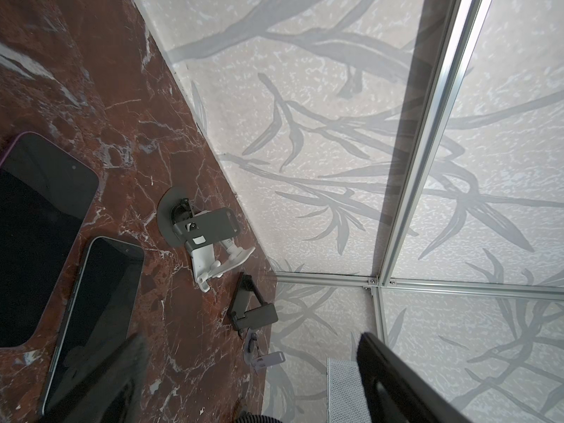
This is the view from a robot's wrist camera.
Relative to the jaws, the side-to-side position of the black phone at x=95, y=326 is sixteen centimetres left.
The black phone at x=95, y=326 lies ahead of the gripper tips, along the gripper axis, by eleven centimetres.
